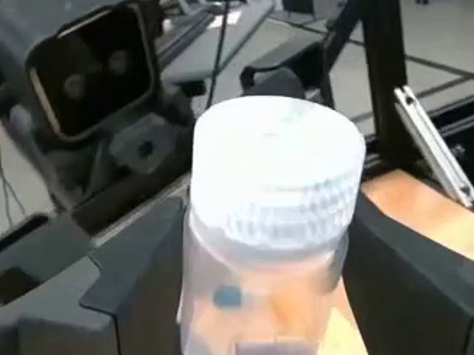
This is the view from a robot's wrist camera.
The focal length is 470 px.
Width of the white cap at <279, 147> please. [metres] 0.031 metres or so.
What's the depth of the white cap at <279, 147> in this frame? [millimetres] The depth is 87 millimetres.
